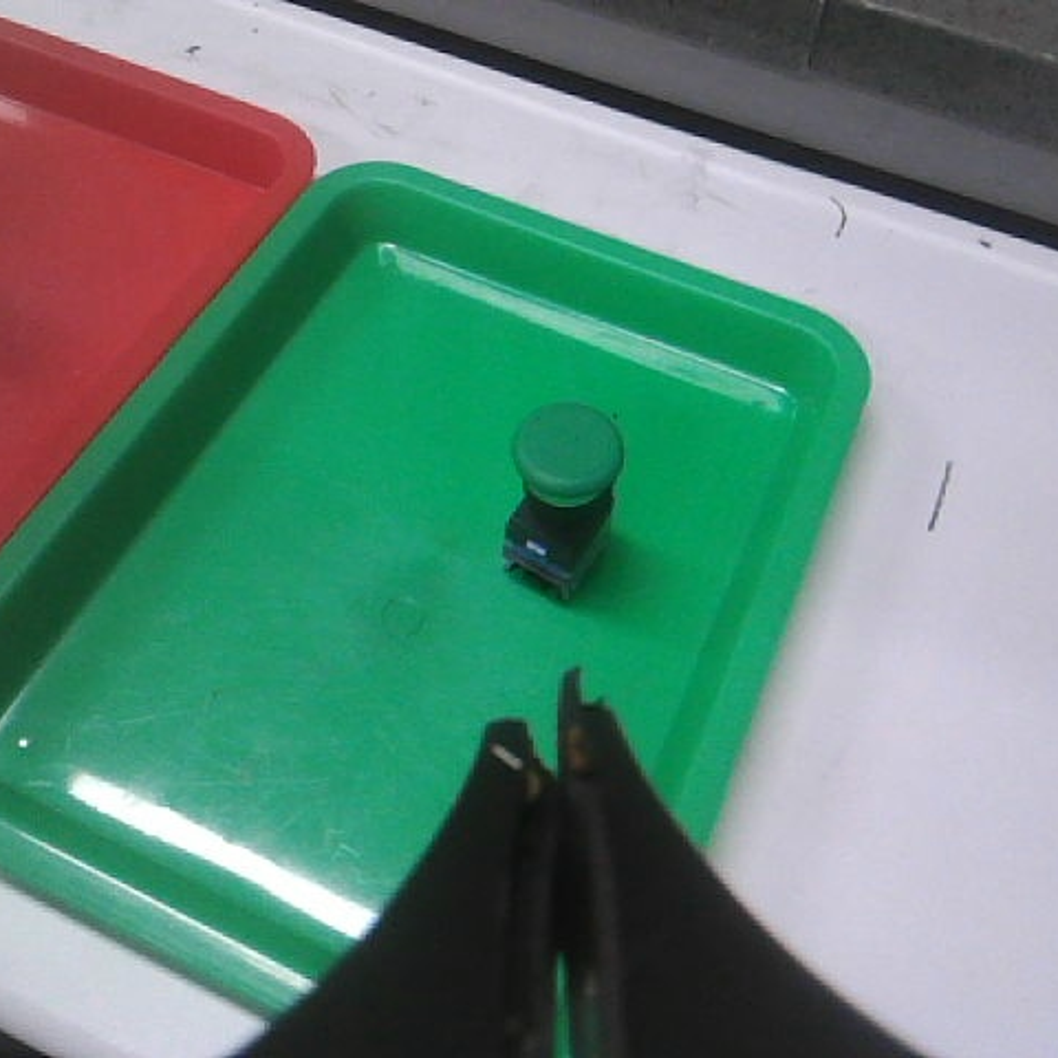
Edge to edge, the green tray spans 0.257 m.
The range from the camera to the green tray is 0.394 m.
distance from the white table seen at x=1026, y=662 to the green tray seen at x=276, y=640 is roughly 0.278 m
